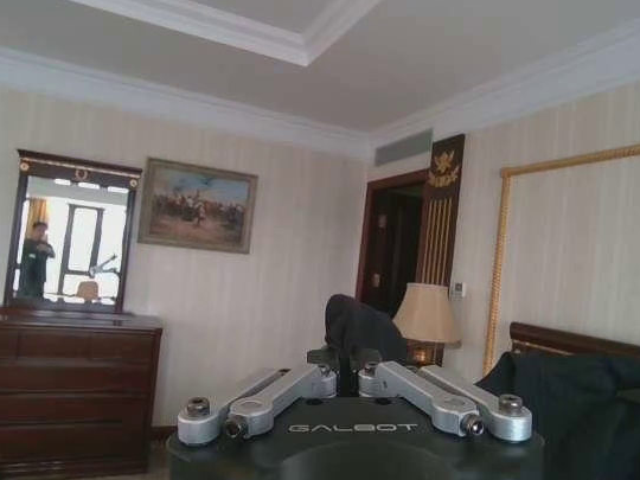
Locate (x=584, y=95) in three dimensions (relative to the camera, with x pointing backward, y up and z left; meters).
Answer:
(-2.140, 0.658, -1.204)

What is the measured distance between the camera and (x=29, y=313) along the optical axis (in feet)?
8.97

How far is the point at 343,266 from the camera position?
382.5 cm

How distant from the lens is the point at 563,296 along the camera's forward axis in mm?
2101

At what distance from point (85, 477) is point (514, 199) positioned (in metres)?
2.81

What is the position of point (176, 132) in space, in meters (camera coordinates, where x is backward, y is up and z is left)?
(-3.293, 0.761, 1.018)

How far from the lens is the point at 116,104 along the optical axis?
3.13 metres

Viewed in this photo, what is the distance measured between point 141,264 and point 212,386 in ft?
3.33

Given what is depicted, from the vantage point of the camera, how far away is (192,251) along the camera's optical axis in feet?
10.96

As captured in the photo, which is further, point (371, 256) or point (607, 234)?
point (371, 256)

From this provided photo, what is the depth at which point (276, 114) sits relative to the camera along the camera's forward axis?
3561 millimetres

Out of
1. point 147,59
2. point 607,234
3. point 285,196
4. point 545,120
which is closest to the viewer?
point 607,234

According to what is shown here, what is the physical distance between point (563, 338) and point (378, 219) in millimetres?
1959

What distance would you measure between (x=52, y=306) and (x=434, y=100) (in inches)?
109.53

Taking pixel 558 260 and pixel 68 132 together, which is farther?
pixel 68 132

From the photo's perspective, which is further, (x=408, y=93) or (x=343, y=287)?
(x=343, y=287)

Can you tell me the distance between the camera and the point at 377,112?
333.8cm

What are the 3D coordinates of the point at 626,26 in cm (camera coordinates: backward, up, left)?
(-196.0, 88.6, -127.1)

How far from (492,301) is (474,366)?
376 mm

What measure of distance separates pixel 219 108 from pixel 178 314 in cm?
152.3

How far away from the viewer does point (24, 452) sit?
2503 mm

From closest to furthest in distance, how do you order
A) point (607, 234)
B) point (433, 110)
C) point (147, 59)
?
point (607, 234) → point (147, 59) → point (433, 110)

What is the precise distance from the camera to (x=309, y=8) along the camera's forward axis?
2286 mm
